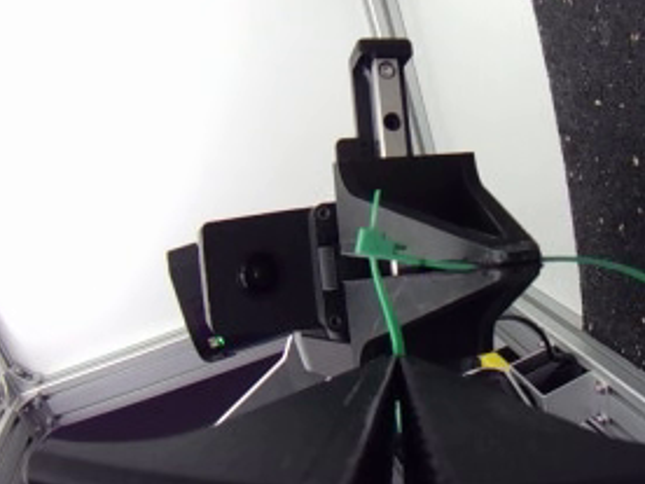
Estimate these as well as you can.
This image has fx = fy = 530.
sensor-to-spot at (489, 22) distance (centimetres): 47.8
the spot at (550, 218) vs the spot at (204, 101) closest: spot at (550, 218)
farther from viewpoint the spot at (636, 134) vs the spot at (594, 351): spot at (594, 351)
